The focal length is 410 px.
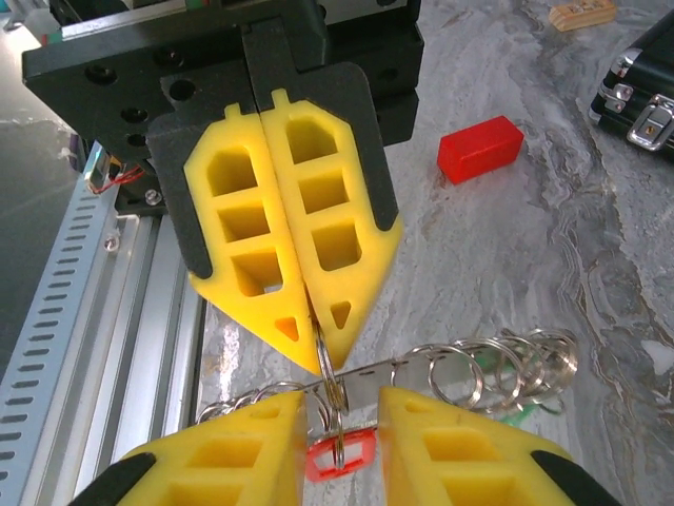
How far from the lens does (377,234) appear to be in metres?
0.096

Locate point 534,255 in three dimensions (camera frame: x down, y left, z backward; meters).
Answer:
(0.002, -0.143, -0.298)

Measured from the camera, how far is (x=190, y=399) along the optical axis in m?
0.262

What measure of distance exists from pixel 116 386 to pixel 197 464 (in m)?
0.244

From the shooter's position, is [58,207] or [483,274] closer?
[483,274]

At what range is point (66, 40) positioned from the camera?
9.7cm

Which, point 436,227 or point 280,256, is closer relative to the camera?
point 280,256

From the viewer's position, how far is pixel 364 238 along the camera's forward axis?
3.77 inches

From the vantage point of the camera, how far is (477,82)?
410 mm

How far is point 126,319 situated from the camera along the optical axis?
0.296 meters

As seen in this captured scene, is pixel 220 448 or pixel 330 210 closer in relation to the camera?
pixel 220 448

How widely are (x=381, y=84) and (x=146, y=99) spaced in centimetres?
7.1

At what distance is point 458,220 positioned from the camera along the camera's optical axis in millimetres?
320

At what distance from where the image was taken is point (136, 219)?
346 mm

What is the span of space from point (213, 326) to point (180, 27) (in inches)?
8.83

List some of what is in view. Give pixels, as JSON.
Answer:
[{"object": "keyring", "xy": [496, 365]}, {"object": "small split ring", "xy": [328, 384]}]

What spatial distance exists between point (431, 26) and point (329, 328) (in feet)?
1.577

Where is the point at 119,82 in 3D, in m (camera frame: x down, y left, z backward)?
(-0.042, 0.054, -0.100)
